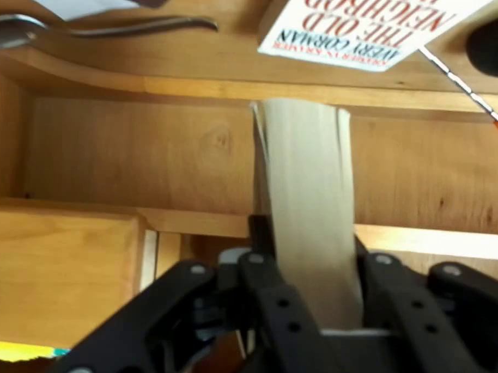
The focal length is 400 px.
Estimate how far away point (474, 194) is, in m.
0.45
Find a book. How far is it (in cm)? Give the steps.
Location: (304, 194)
Edges: (271, 216), (353, 211)
Apparent size = √((353 − 271)² + (216 − 211)²) = 82 px
Physical size ≈ 3.1 cm
Depth = focal length × physical size ÷ apparent size = 400 × 3.1 ÷ 82 = 15.1 cm
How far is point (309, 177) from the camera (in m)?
0.15
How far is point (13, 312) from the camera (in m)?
0.24
